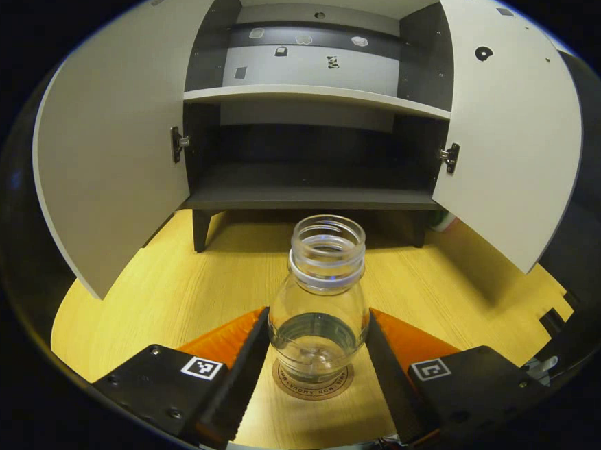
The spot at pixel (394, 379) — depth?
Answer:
67 mm
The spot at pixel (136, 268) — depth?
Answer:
321 mm
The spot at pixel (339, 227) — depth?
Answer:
109 mm
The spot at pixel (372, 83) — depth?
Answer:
449 mm
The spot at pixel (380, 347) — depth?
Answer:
97 mm
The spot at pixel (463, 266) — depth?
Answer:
337 mm
